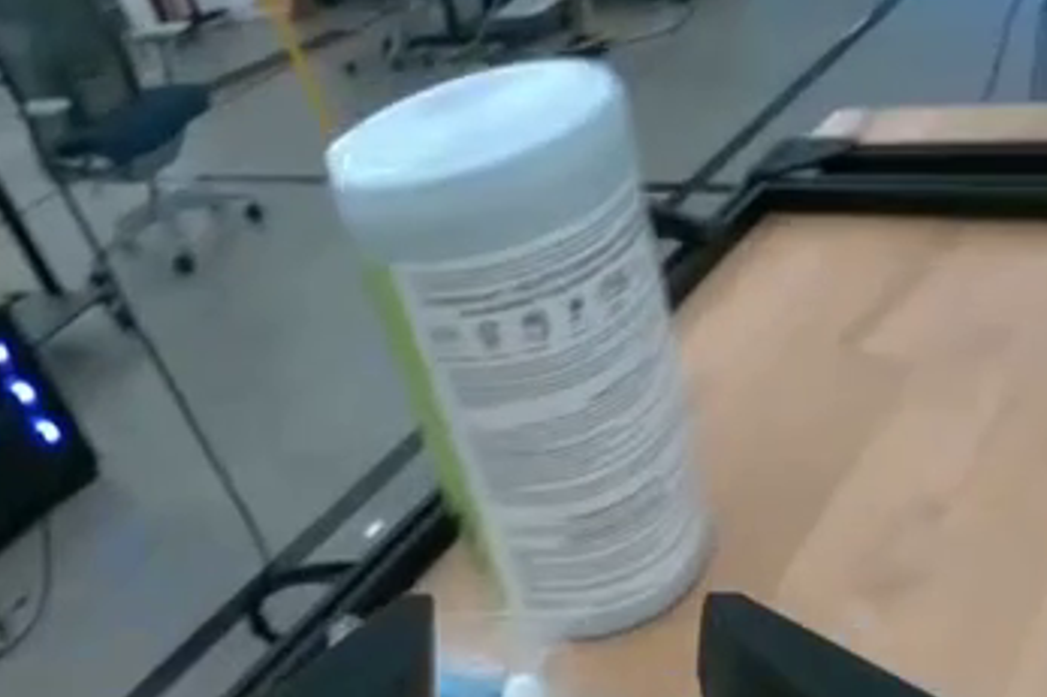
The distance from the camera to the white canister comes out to 301 mm.
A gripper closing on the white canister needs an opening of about 98 mm.
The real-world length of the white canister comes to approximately 223 mm.
